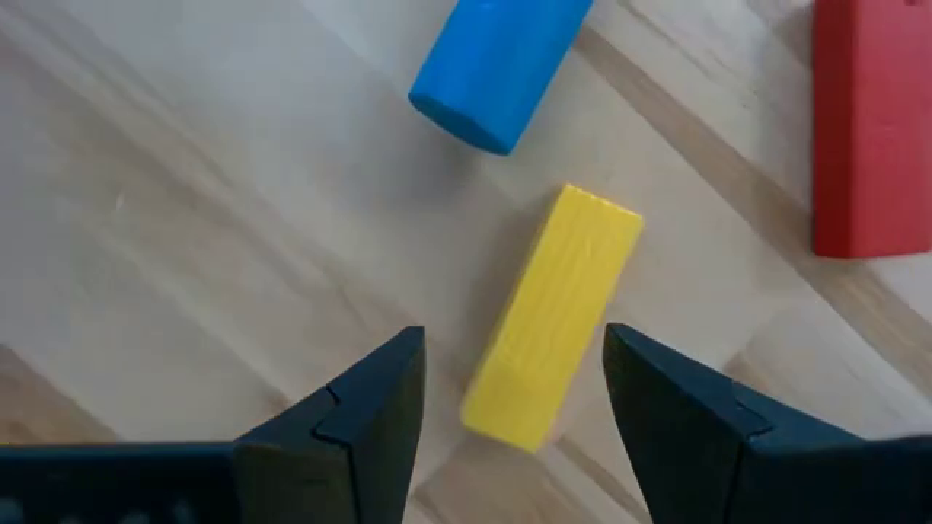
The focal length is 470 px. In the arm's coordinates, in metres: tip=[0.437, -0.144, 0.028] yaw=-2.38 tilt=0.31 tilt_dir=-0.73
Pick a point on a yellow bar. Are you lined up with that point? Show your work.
Yellow bar: pixel (554, 316)
Going straight down, the gripper lands at: (514, 329)
Offset right in the picture: about 0.011 m
Offset up in the picture: about 0.002 m
Picture right, in the arm's axes = (cos(yaw), sin(yaw)) = (cos(-2.38), sin(-2.38)) = (-0.724, -0.690)
Picture up, in the arm's axes = (-sin(yaw), cos(yaw)) = (0.690, -0.724)
Move = offset right * picture right + offset up * picture up = 0.011 * (-0.724, -0.690) + 0.002 * (0.690, -0.724) = (-0.007, -0.009) m
Target = tip + move = (0.437, -0.144) + (-0.007, -0.009) = (0.430, -0.153) m
Distance to move = sqrt((-0.007)^2 + (-0.009)^2) = 0.011 m
Lined up (within 0.02 m)? 0.011 < 0.02, so yes
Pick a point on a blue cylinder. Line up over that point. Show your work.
Blue cylinder: pixel (498, 67)
Going straight down, the gripper lands at: (514, 329)
Offset right in the picture: about -0.004 m
Offset up in the picture: about 0.065 m
Picture right, in the arm's axes = (cos(yaw), sin(yaw)) = (cos(-2.38), sin(-2.38)) = (-0.724, -0.690)
Picture up, in the arm's axes = (-sin(yaw), cos(yaw)) = (0.690, -0.724)
Move = offset right * picture right + offset up * picture up = -0.004 * (-0.724, -0.690) + 0.065 * (0.690, -0.724) = (0.048, -0.044) m
Target = tip + move = (0.437, -0.144) + (0.048, -0.044) = (0.485, -0.188) m
Distance to move = sqrt(0.048^2 + (-0.044)^2) = 0.065 m
Already lined up (within 0.02 m)? 0.065 >= 0.02, so no
